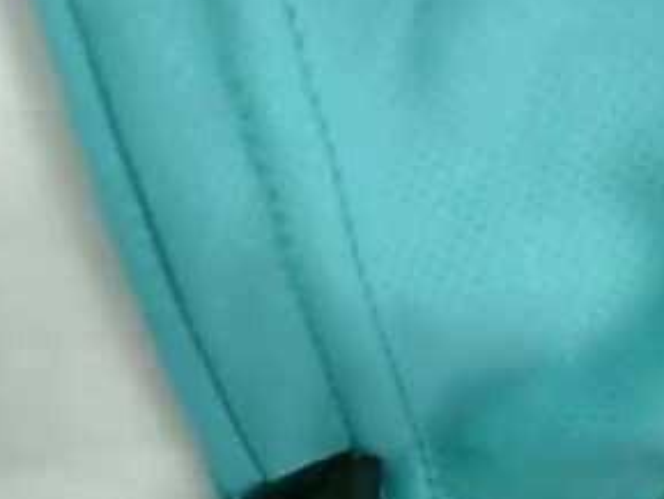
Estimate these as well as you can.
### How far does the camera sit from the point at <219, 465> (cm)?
12.9 centimetres

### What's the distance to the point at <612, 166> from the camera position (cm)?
11.5 centimetres

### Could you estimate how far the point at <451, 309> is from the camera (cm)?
11.7 centimetres

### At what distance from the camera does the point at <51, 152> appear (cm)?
11.6 centimetres

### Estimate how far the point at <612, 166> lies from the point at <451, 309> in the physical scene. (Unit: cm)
2.4 centimetres

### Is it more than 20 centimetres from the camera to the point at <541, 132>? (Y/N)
N

